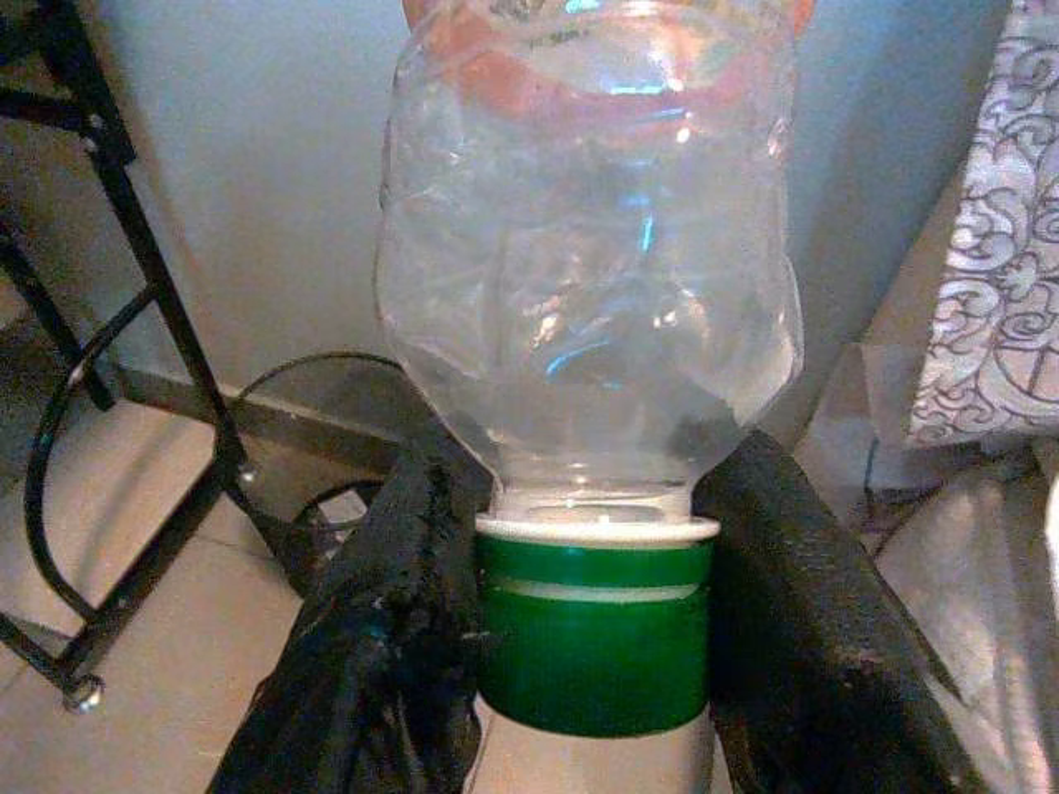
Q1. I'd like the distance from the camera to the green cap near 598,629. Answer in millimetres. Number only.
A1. 65

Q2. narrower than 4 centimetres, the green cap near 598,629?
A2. Yes

